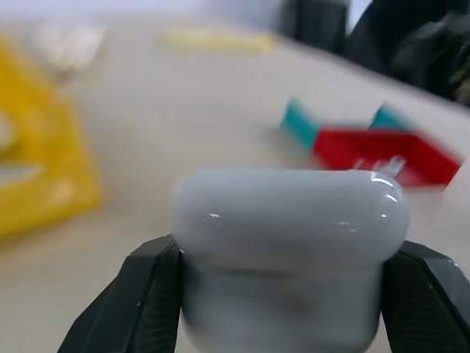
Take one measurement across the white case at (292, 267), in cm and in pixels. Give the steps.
Actual span ≈ 4.5 cm
Edges: (185, 266), (382, 268)
Span in pixels = sqrt((382 - 185)^2 + (268 - 266)^2) = 197 px
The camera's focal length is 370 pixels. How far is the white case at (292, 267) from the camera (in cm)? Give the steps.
Depth = focal length * actual span / span in pixels = 370 * 4.5 / 197 = 8.5 cm
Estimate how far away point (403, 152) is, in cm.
40.4
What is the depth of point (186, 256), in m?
0.085
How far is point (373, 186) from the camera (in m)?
0.077
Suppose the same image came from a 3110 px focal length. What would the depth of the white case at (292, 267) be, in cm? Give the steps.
Depth = focal length * actual span / span in pixels = 3110 * 4.5 / 197 = 71.0 cm
